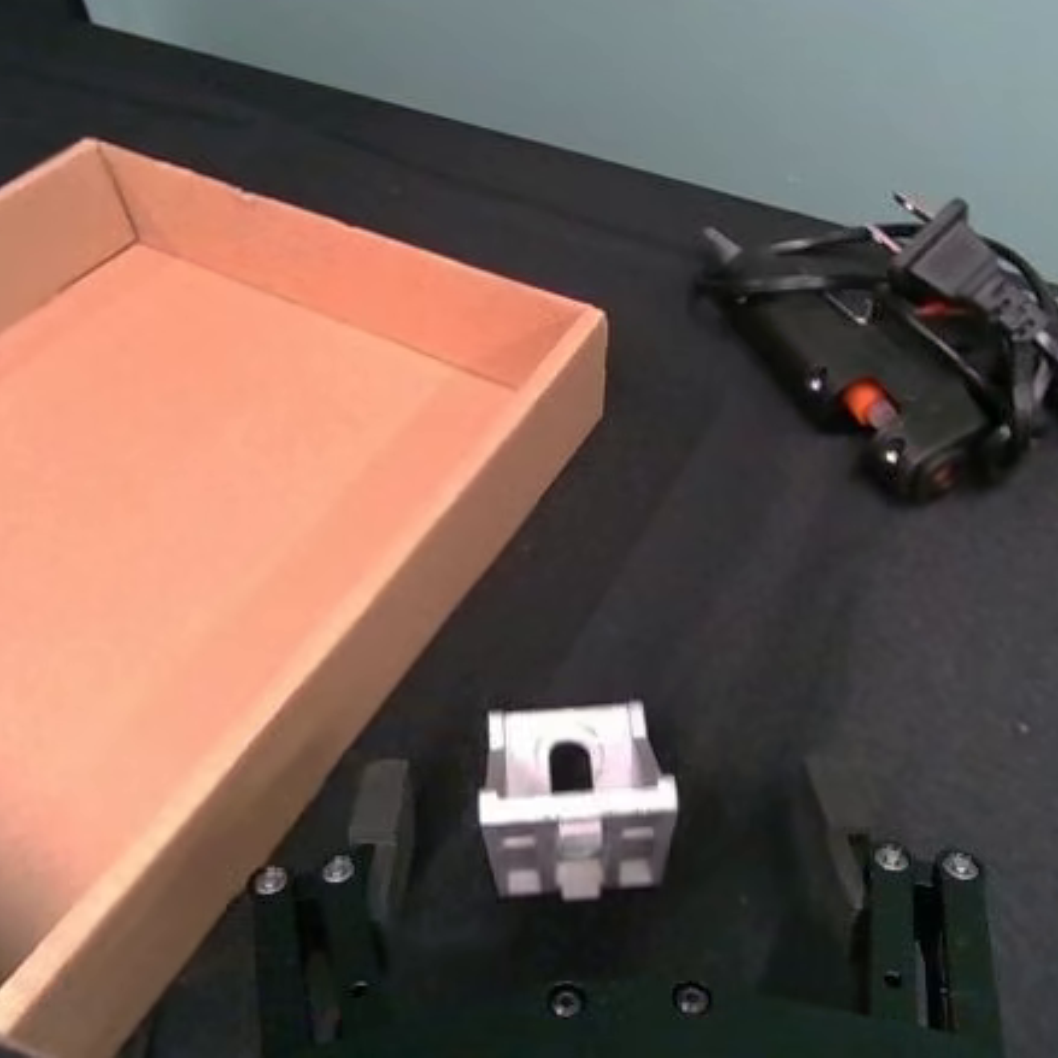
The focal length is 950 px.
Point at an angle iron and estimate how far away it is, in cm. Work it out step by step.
Pixel: (582, 801)
Edge pixels: (477, 810), (677, 796)
Span in pixels = sqrt((677 - 477)^2 + (810 - 796)^2) = 200 px
Real span ≈ 3.6 cm
Depth = focal length * real span / span in pixels = 950 * 3.6 / 200 = 17.1 cm
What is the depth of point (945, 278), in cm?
25.4
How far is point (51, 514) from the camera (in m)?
0.26
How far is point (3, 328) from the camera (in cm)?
31.7
